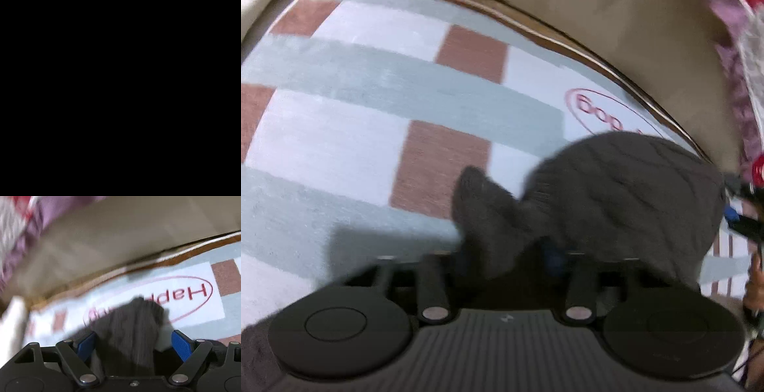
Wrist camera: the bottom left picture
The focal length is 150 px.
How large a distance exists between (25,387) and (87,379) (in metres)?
0.026

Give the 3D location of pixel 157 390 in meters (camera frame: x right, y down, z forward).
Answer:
(0.013, 0.035, 0.048)

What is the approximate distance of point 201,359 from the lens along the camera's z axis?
0.066m

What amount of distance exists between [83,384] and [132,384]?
0.019m

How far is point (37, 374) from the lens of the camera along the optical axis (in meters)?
0.053

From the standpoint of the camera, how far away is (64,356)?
7.4 cm

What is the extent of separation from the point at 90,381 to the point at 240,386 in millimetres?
59

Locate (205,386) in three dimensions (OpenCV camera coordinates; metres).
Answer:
(0.031, 0.034, 0.044)

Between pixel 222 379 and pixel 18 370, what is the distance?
8.7cm

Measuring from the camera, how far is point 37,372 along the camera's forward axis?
0.054m

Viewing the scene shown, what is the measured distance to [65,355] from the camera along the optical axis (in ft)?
0.249

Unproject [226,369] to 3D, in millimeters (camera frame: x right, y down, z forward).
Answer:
(46, 32, 51)

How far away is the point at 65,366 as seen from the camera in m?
0.067

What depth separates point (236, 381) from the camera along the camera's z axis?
0.041 meters

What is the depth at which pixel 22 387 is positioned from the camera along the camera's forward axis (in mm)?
44

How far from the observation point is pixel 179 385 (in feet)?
0.161
